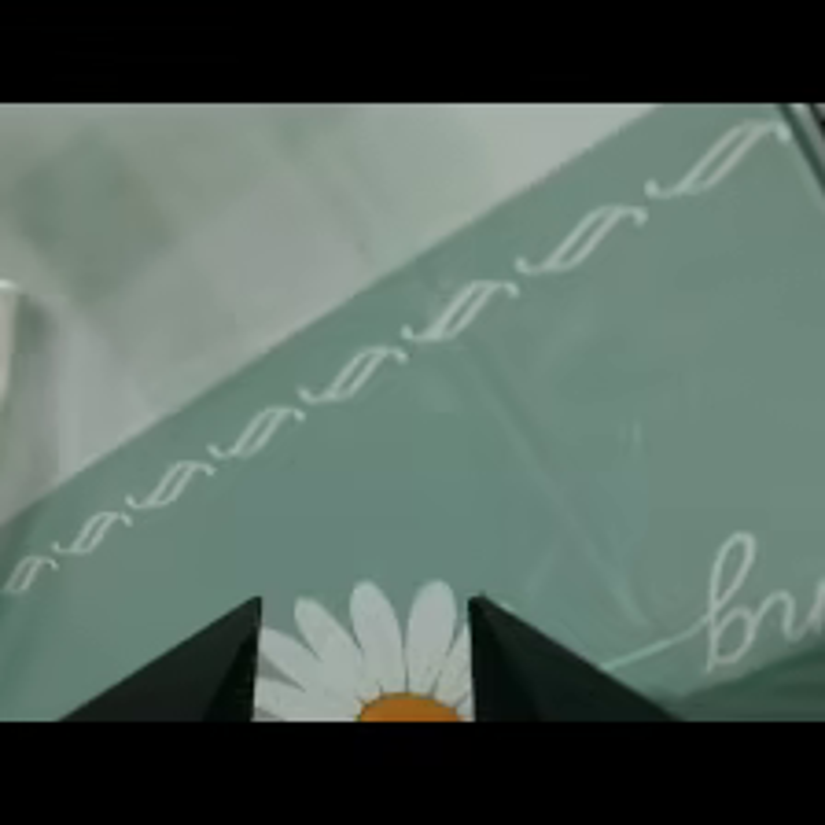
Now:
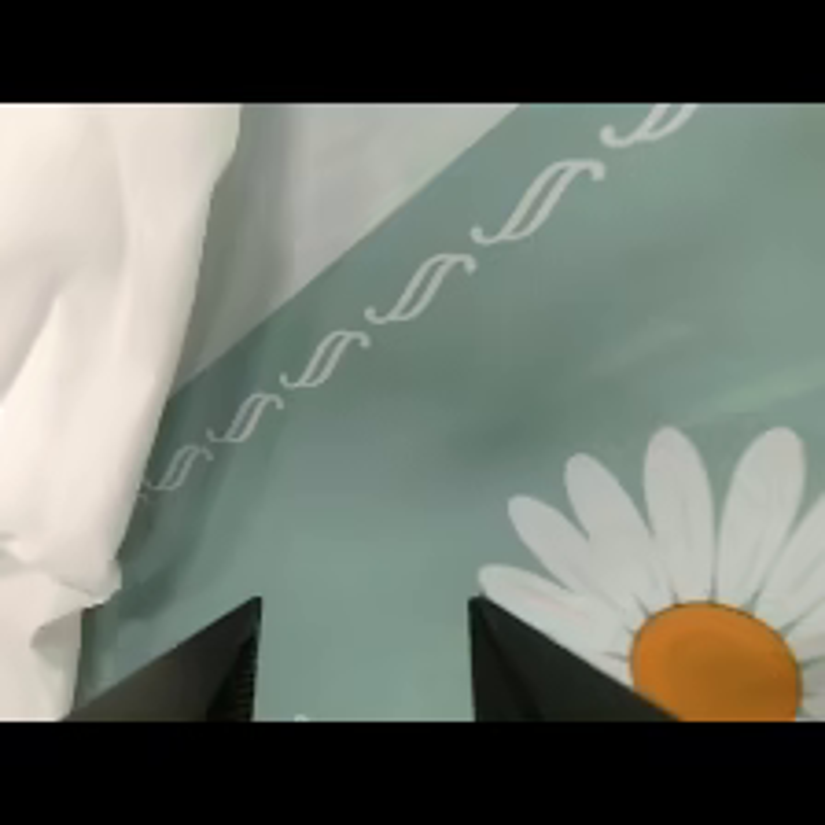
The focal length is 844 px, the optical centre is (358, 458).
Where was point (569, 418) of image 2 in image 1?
[295, 574]
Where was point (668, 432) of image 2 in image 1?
[365, 583]
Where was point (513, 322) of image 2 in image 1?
[249, 509]
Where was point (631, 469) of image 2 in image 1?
[342, 607]
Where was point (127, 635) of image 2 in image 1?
out of view
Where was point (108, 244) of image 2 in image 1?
out of view
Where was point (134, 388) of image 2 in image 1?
out of view
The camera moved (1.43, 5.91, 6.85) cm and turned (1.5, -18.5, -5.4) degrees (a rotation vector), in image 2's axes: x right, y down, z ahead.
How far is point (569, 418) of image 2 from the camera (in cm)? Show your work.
Match in image 1: (295, 574)
Lens distortion: small
Corrected for the turn = (295, 574) rotated by (-1.5, 18.5, 5.4) degrees = (560, 607)
Shift in y = 607 - 418 = 189 px
Pixels from centre = 607 - 458 = 149 px
Depth = (focal length · move down - pixels from centre · move ahead) / shift = (844 · 5.91 - 149 · 6.85) / 189 = (4988.04 - 1020.65) / 189 = 3967.39 / 189 = 21.0 cm
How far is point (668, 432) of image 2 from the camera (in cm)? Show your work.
Match in image 1: (365, 583)
Lens distortion: small
Corrected for the turn = (365, 583) rotated by (-1.5, 18.5, 5.4) degrees = (634, 627)
Shift in y = 627 - 432 = 195 px
Pixels from centre = 627 - 458 = 169 px
Depth = (focal length · move down - pixels from centre · move ahead) / shift = (844 · 5.91 - 169 · 6.85) / 195 = (4988.04 - 1157.65) / 195 = 3830.39 / 195 = 19.6 cm
